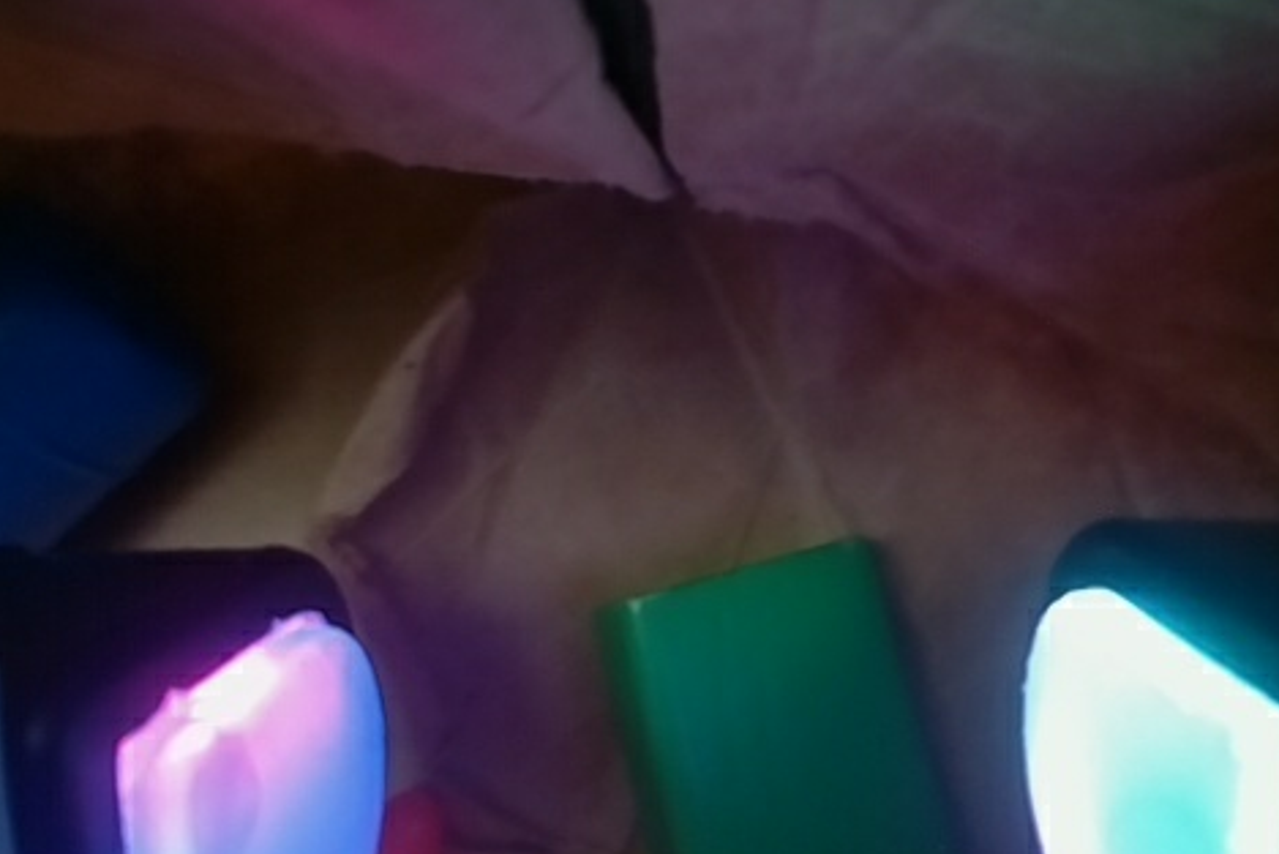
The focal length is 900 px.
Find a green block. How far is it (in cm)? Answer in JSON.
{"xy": [792, 800], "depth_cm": 8.8}
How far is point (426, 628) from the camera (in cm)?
10.0
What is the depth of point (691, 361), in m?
0.111
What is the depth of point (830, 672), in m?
0.092
